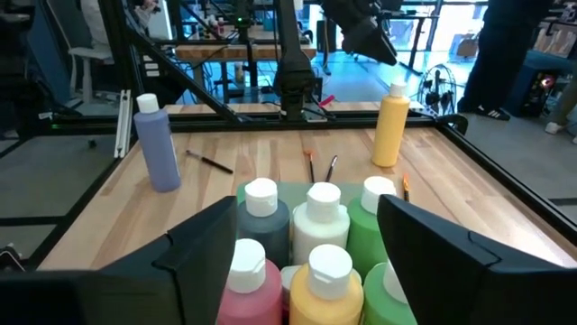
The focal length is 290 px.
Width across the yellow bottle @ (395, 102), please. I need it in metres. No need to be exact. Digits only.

0.05

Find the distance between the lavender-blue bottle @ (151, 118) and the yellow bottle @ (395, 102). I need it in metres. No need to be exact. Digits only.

0.40

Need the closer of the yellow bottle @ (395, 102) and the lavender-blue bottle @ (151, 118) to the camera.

lavender-blue bottle

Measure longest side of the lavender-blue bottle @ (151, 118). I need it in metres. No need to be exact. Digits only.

0.17

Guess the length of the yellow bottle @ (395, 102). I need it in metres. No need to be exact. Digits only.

0.16

